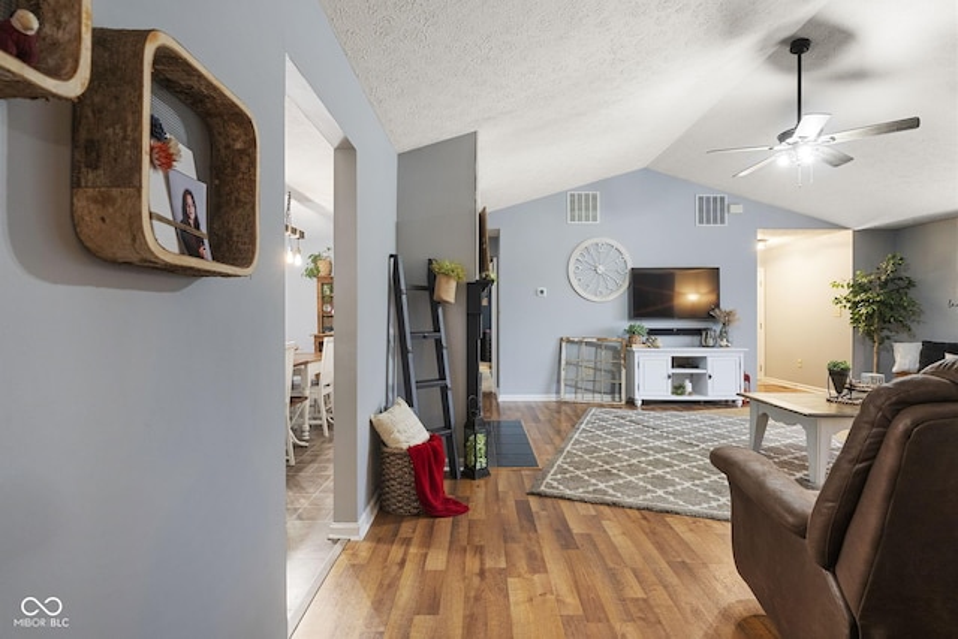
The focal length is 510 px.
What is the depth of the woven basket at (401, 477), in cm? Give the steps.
Edge pixels: (401, 450), (401, 516)
Real span ≈ 38.0 cm
Span in pixels = 516 − 450 = 66 px
Depth = focal length × real span / span in pixels = 510 × 38.0 / 66 = 293.6 cm
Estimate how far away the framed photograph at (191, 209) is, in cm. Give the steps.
Edge pixels: (184, 173), (196, 257)
Real span ≈ 16.5 cm
Span in pixels = √((196 − 184)² + (257 − 173)²) = 85 px
Depth = focal length × real span / span in pixels = 510 × 16.5 / 85 = 99.0 cm
